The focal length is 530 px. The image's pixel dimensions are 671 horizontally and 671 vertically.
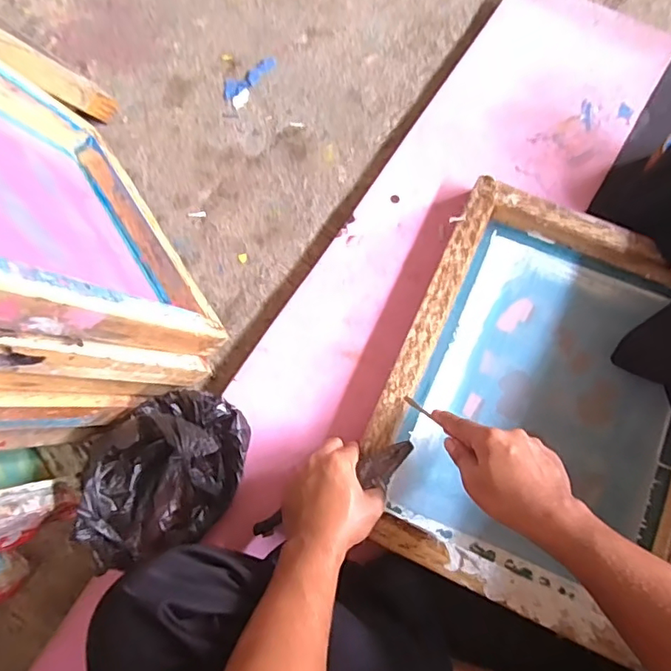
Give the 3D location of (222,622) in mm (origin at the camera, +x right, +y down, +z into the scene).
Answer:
(-94, 239, 441)

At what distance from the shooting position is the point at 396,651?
20.32 inches

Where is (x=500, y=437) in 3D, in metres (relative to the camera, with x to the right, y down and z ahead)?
(0.156, 0.096, 0.495)

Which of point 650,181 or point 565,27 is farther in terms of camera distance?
point 565,27

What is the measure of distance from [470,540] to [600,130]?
0.588m

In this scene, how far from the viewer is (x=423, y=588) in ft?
1.852

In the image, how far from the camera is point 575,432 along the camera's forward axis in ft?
2.027

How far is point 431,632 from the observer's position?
0.540m

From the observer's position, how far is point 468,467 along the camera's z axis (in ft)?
1.670

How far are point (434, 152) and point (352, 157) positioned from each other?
11.8 cm

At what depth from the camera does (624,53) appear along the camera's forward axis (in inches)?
30.51

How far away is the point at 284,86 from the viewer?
82.2cm

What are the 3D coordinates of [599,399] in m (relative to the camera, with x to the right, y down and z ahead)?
(0.317, 0.077, 0.624)

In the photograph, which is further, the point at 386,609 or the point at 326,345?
the point at 326,345

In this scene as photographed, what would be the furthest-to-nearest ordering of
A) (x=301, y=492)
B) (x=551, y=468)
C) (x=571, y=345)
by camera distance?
(x=571, y=345)
(x=301, y=492)
(x=551, y=468)

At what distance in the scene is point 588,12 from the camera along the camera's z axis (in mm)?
799

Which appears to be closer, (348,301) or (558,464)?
(558,464)

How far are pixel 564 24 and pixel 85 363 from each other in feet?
2.677

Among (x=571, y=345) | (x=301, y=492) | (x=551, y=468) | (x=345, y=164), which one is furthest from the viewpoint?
(x=345, y=164)

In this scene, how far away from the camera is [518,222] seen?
0.681 meters

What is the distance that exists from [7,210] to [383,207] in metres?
0.433

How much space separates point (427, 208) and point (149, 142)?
42.0 cm

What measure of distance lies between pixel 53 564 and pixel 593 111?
91.6 cm
